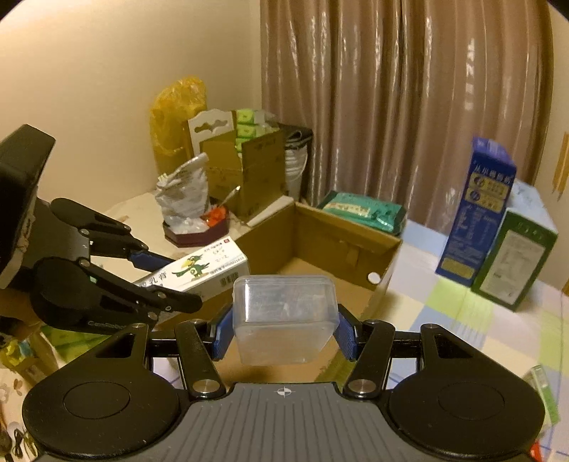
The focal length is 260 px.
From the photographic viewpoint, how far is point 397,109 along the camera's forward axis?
3.962 feet

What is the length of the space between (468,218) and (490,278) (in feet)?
0.457

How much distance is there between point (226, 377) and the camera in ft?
1.130

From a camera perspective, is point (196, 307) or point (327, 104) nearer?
point (196, 307)

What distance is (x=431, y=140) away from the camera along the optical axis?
1.199 metres

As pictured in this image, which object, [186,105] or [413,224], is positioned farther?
[186,105]

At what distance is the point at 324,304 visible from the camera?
0.123 metres

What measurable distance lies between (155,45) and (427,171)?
1.743 metres

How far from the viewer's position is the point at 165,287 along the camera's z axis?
0.191 meters

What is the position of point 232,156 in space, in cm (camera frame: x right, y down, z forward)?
(-23.2, -40.6, 114.6)

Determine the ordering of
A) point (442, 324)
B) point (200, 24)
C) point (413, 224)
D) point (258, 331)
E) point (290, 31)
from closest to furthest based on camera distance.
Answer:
1. point (258, 331)
2. point (442, 324)
3. point (413, 224)
4. point (200, 24)
5. point (290, 31)

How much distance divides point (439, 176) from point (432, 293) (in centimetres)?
111.6

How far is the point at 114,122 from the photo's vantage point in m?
1.160

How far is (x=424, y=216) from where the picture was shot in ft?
4.785

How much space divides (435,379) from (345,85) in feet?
5.391

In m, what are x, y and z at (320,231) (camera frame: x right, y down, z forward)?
(0.068, -0.027, 0.491)

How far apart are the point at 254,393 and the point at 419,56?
1550mm

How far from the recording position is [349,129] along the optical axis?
4.874 ft

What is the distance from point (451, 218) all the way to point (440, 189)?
17.6 cm

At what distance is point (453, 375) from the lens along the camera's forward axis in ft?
0.172

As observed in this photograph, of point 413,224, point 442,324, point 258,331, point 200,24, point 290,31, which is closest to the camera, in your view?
point 258,331

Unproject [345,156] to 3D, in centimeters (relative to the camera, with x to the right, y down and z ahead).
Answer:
(39.2, -57.0, 159.3)

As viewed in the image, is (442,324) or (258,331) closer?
(258,331)
